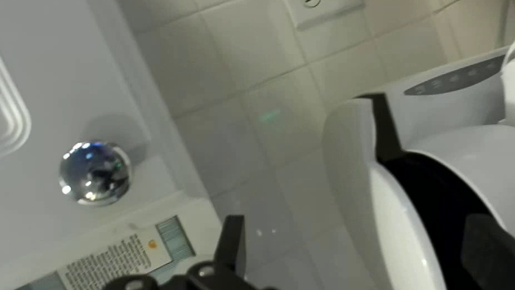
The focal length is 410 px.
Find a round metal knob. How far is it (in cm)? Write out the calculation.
Pixel: (94, 173)
Endpoints: (94, 141), (94, 205)
Size in the image = 205 - 141 = 64 px
Physical size ≈ 2.9 cm
Depth = focal length × physical size / size in the image = 410 × 2.9 / 64 = 18.6 cm
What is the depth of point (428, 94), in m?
0.327
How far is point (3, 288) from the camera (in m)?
0.190
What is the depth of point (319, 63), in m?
0.572
